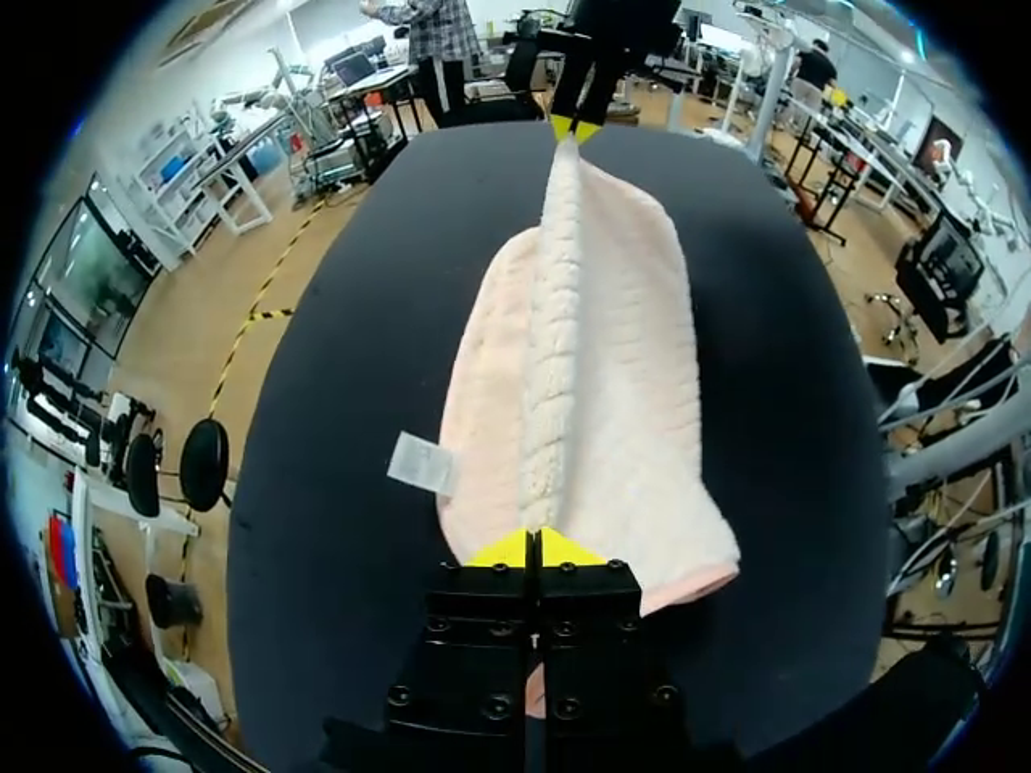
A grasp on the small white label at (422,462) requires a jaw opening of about 34 millimeters.
